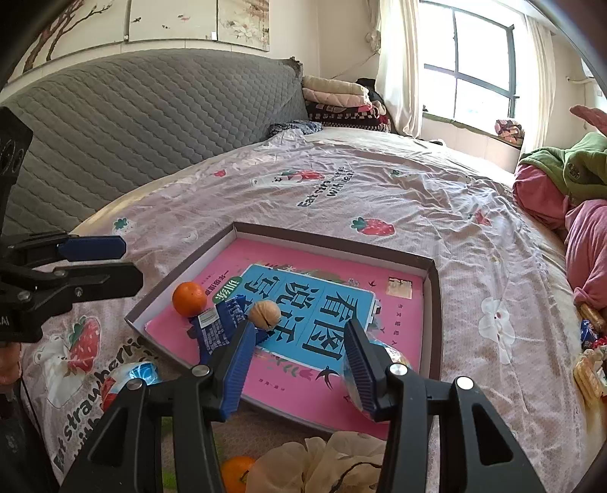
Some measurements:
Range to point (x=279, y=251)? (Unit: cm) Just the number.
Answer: 33.3
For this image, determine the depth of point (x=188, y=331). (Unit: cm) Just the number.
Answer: 22.6
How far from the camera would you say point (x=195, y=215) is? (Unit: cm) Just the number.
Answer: 42.1
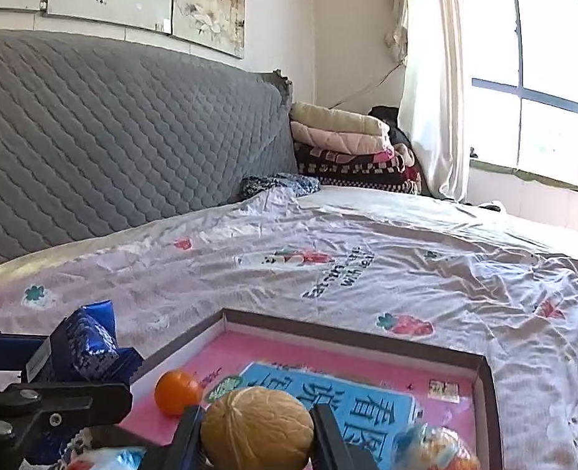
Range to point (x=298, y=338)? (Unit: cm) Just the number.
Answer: 41.2
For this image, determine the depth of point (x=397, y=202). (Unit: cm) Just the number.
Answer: 150.1
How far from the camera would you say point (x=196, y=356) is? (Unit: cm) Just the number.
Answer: 38.2
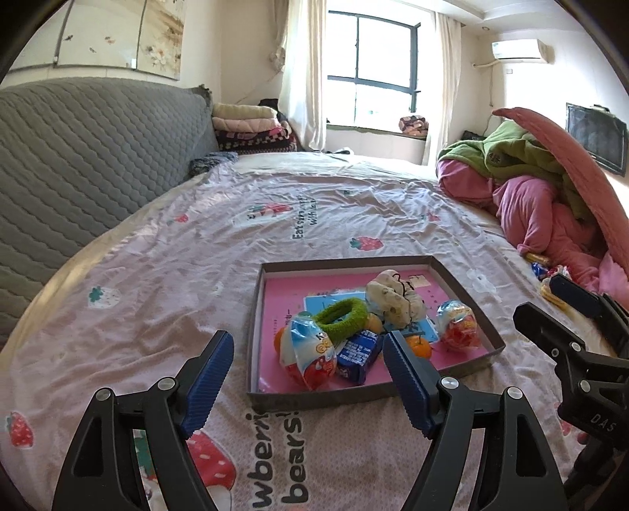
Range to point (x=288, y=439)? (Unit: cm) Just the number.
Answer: 18.1
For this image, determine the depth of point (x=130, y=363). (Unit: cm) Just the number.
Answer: 22.3
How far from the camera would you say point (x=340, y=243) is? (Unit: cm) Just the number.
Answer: 49.4
